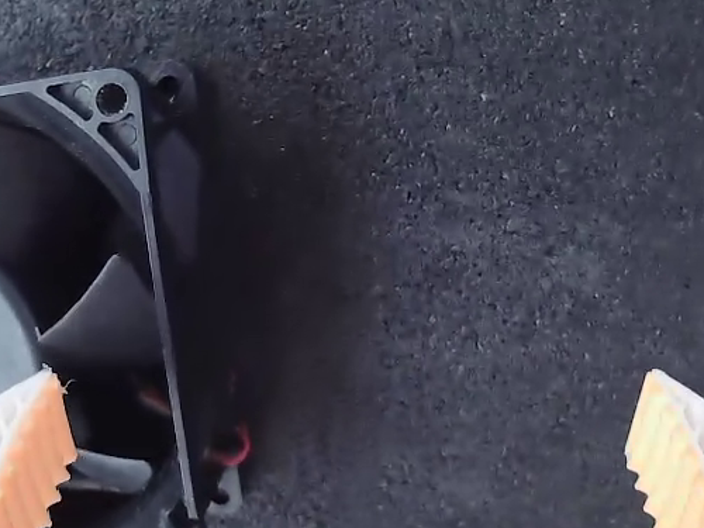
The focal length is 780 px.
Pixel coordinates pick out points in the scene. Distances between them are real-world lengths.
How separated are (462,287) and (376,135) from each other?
32 millimetres

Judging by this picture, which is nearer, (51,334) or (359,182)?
(51,334)

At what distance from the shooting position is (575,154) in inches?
5.29

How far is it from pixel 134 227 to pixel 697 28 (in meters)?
0.11

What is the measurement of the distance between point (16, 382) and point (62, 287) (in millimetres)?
18

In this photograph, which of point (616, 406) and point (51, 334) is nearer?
point (51, 334)

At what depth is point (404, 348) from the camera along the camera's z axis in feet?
0.48

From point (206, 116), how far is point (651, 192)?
0.08 m

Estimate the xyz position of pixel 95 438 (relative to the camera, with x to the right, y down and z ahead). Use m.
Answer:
(-0.045, 0.031, 0.128)

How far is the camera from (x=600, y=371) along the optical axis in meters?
0.14

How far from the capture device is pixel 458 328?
5.72 inches

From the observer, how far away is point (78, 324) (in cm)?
11.9

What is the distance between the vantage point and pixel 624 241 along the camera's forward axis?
138mm

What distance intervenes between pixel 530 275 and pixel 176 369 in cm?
6.7

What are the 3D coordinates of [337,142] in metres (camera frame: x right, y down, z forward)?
(-0.003, -0.022, 0.138)

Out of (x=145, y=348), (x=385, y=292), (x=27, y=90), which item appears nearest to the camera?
(x=27, y=90)

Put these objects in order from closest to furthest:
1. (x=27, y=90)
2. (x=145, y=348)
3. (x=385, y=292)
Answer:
(x=27, y=90)
(x=145, y=348)
(x=385, y=292)

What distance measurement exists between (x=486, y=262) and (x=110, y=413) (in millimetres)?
73

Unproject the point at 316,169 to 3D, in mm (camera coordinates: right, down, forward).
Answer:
(-6, -17, 140)

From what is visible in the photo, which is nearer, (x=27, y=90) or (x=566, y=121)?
(x=27, y=90)

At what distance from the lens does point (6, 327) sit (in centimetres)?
11.5

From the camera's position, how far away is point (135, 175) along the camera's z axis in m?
0.11

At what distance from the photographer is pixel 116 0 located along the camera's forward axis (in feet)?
0.44
